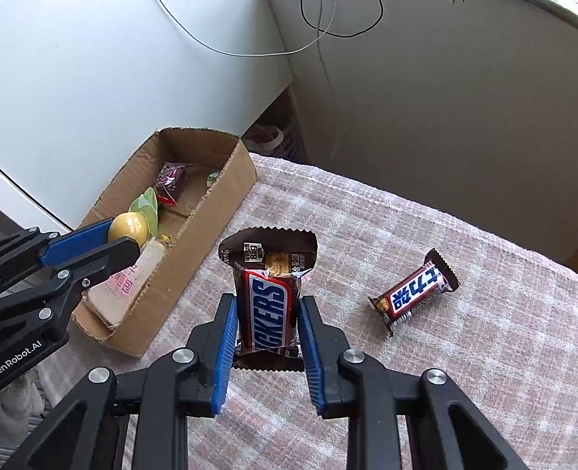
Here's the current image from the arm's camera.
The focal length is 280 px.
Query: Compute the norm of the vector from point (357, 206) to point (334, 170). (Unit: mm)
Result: 619 millimeters
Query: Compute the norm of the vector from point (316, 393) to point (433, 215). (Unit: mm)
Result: 238 millimeters
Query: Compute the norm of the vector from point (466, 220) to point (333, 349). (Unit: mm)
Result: 795 millimeters
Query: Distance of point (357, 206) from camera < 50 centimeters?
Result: yes
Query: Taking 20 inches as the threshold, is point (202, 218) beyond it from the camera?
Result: no
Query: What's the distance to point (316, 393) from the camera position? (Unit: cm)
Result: 7.3 centimeters
